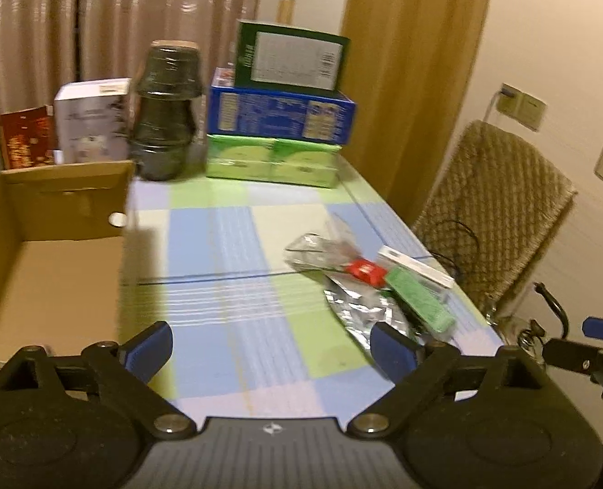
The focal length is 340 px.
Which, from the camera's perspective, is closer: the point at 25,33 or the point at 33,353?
the point at 33,353

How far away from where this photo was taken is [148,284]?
415mm

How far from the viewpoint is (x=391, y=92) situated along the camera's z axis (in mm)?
872

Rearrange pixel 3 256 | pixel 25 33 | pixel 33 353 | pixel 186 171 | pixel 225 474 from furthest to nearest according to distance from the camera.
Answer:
pixel 25 33
pixel 186 171
pixel 3 256
pixel 33 353
pixel 225 474

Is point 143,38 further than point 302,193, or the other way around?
point 143,38

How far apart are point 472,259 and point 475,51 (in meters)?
0.674

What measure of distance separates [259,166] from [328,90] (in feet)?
0.667

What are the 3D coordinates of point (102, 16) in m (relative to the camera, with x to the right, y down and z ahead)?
(-0.837, -0.999, 1.033)

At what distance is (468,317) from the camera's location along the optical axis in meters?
0.482

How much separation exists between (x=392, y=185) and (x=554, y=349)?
97.8 centimetres

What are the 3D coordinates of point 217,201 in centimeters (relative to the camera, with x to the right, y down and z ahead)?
(-15.1, -7.9, 60.1)

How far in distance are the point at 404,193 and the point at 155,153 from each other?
0.864m

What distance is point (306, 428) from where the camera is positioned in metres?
0.059

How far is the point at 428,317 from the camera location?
402 millimetres

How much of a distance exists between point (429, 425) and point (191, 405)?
306 millimetres

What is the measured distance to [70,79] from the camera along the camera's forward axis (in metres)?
1.119

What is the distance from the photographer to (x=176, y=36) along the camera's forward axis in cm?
123.5

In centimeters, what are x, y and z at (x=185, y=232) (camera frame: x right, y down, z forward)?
(-18.3, -2.0, 51.5)

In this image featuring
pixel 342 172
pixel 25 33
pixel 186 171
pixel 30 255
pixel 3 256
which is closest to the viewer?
pixel 3 256

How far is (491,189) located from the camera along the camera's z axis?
87.1cm

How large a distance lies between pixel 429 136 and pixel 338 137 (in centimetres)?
54.2

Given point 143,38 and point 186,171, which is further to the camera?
point 143,38

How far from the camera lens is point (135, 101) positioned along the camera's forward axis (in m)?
0.539
